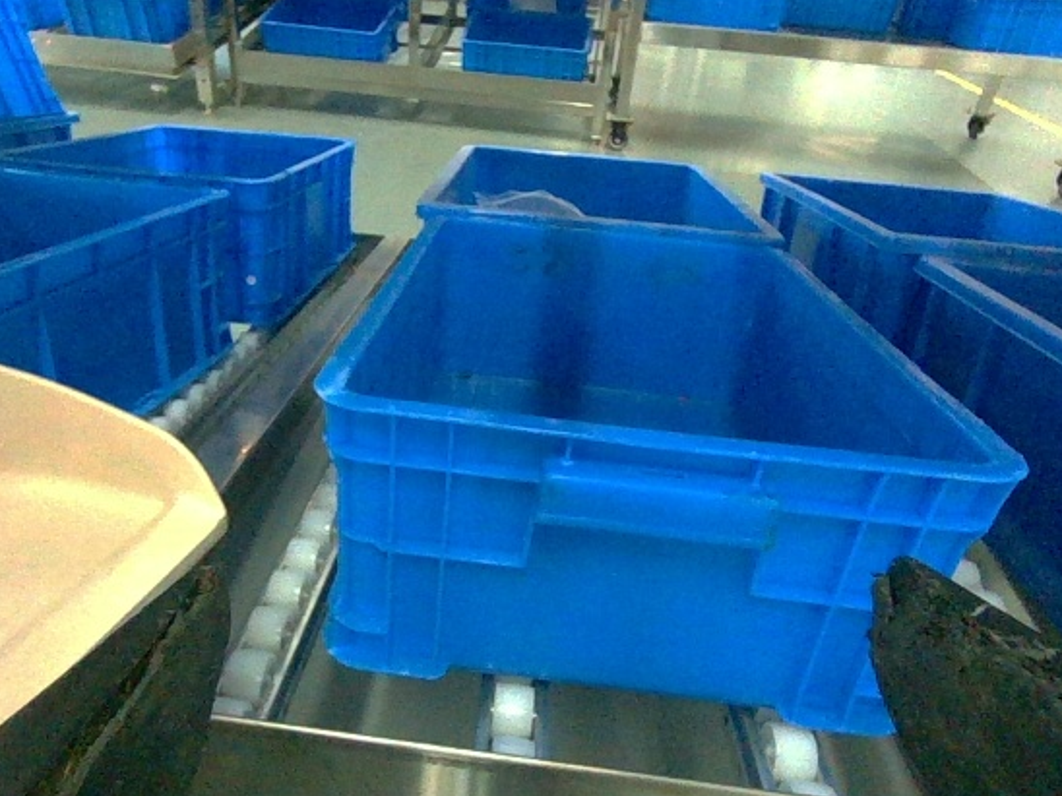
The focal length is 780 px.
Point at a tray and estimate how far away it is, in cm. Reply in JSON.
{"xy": [4, 554], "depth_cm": 28.3}
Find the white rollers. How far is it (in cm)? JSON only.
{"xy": [510, 711], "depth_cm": 41.3}
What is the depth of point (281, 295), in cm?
89.2
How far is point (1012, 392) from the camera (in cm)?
57.6
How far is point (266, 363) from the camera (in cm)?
82.5
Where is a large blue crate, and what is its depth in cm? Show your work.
Position in the image: (642, 459)
Opposite edges: (328, 427), (997, 512)
Apparent size = √((997 - 328)² + (512 - 427)²) = 674 px
Physical size ≈ 29.8 cm
Distance = focal length · physical size / apparent size = 780 · 29.8 / 674 = 34.5 cm
